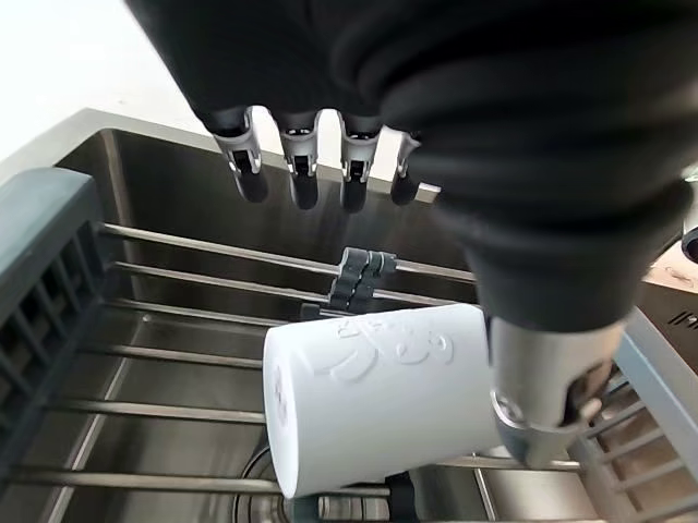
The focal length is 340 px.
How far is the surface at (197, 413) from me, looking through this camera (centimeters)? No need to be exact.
18 cm

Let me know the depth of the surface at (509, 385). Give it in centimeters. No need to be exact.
8 cm

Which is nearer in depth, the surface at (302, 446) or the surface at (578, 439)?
the surface at (302, 446)

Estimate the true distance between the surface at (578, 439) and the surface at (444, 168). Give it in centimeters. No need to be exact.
26 cm

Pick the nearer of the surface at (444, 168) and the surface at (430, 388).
the surface at (444, 168)

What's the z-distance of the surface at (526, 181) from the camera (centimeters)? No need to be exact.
5 cm

